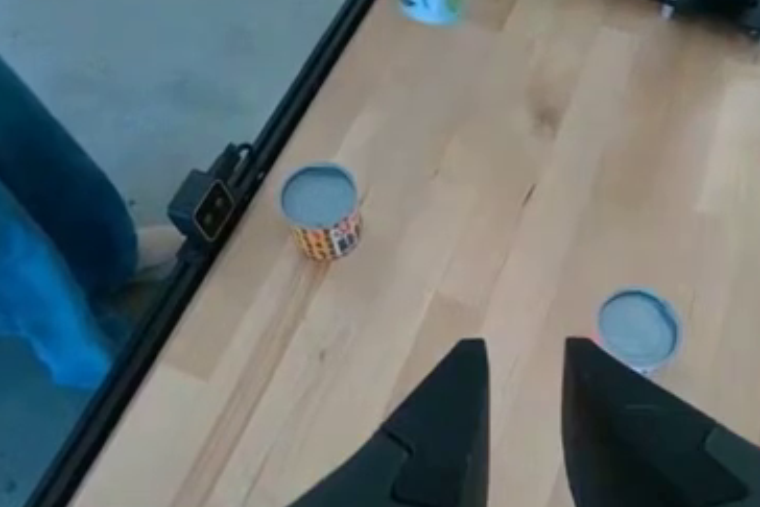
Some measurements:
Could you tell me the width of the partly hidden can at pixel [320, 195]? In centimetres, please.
6.0 centimetres

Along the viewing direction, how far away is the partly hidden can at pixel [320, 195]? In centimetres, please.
55.9 centimetres

